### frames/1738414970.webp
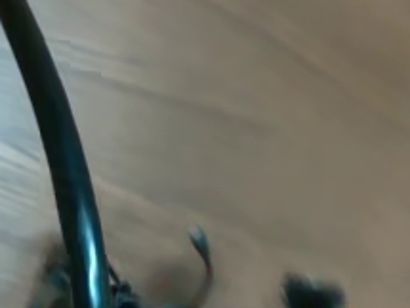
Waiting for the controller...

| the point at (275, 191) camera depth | 0.705 meters |
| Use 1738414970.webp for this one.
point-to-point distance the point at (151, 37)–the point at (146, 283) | 0.238 meters |
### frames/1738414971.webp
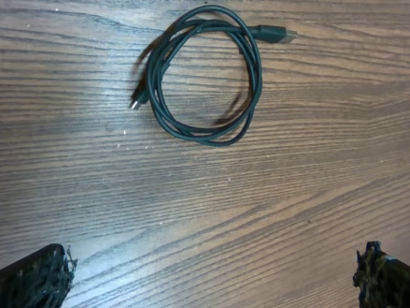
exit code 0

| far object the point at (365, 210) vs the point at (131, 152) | the point at (365, 210) |
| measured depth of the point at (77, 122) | 0.211 meters |
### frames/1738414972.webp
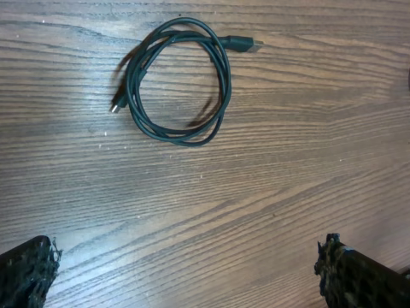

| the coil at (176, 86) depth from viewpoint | 0.236 meters |
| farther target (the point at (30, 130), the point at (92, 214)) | the point at (92, 214) |
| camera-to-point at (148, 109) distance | 0.229 meters |
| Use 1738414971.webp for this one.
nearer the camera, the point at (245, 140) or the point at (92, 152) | the point at (92, 152) |
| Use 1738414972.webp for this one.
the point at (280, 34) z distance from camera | 0.275 meters |
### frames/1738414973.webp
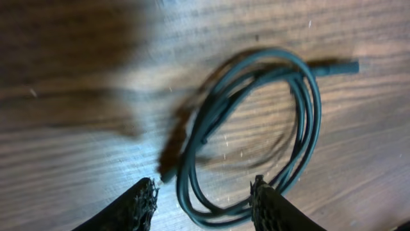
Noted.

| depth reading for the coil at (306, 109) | 0.137 meters |
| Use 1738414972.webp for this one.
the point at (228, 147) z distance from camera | 0.275 meters |
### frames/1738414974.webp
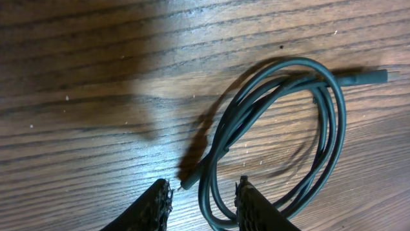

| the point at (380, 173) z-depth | 0.199 meters |
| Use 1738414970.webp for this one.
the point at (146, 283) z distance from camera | 0.600 meters |
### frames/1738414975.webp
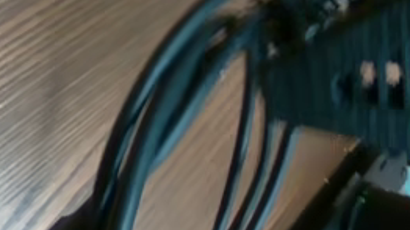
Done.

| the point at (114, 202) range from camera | 0.099 meters |
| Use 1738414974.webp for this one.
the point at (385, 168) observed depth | 0.199 meters |
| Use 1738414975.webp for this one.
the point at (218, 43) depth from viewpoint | 0.111 meters |
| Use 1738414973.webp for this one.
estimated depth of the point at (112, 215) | 0.062 meters |
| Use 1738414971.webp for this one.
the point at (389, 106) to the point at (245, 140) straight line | 0.185 meters |
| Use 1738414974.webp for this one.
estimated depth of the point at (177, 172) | 0.123 meters |
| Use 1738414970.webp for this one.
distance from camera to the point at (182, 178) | 0.626 meters |
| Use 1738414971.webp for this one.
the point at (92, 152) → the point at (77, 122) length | 0.023 meters |
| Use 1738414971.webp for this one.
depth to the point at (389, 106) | 0.325 meters |
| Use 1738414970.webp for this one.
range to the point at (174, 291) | 0.621 meters |
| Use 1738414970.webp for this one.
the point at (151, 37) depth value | 0.604 meters |
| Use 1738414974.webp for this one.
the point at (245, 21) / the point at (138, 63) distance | 0.051 meters |
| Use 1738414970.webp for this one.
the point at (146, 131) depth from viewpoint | 0.600 meters |
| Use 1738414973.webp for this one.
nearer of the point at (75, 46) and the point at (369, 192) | the point at (75, 46) |
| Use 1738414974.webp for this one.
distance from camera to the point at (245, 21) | 0.095 meters |
